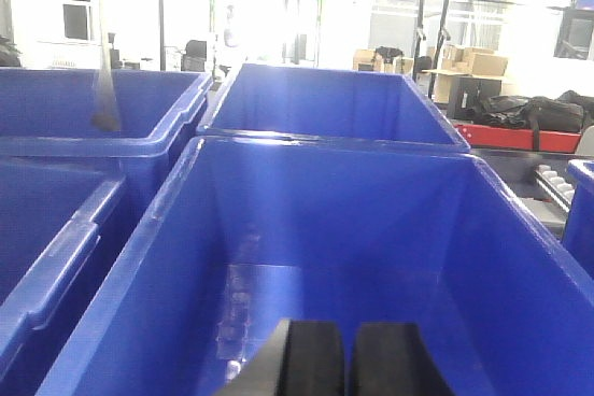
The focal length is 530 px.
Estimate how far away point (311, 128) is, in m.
1.090
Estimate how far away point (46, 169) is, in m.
0.512
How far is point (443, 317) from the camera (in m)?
0.633
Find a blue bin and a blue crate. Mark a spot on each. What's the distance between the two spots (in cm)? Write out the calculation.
Blue bin: at (264, 101), depth ≈ 106.5 cm
Blue crate: at (46, 104), depth ≈ 81.8 cm
Offset in the image plane ≈ 30.7 cm
Depth offset = 106.5 - 81.8 = 24.7 cm
Straight-line distance = √(offset in the image plane² + depth offset²) = √(30.7² + 24.7²) = 39.4 cm
